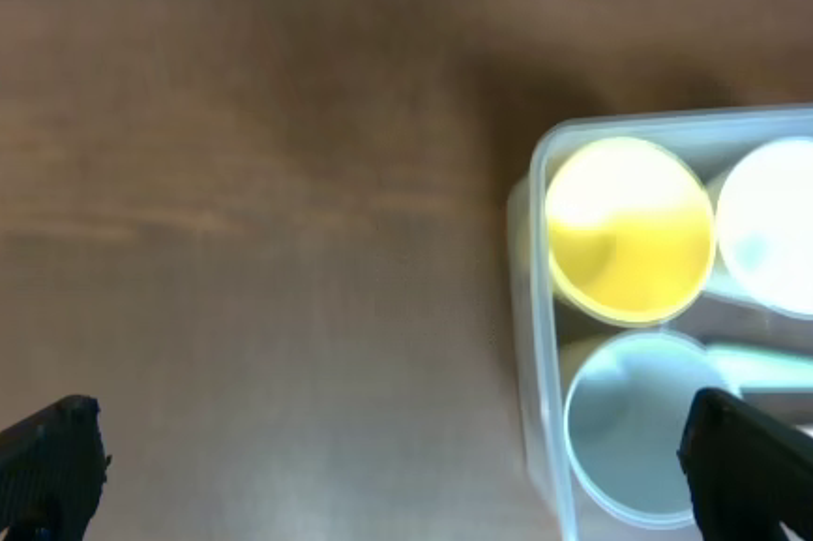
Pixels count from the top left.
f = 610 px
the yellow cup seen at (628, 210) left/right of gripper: Right.
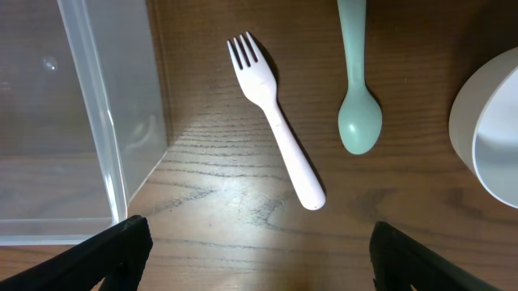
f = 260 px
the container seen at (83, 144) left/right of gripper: Left.
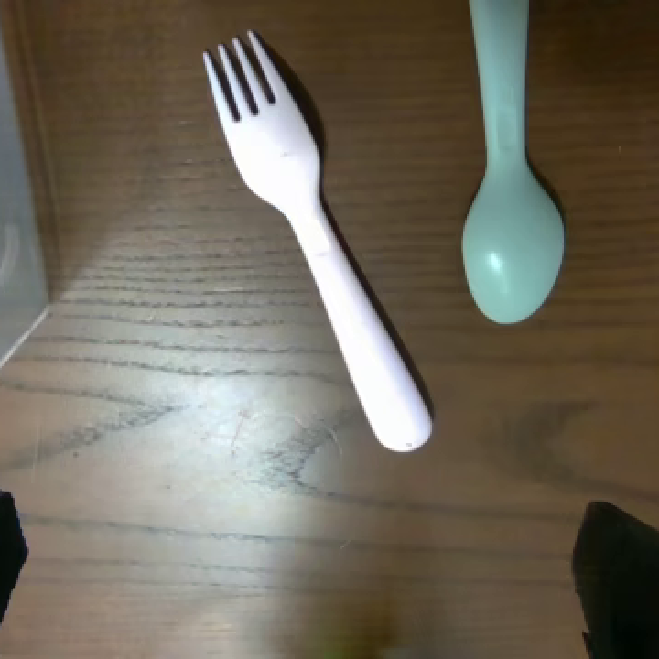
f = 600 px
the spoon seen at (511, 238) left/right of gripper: Right.
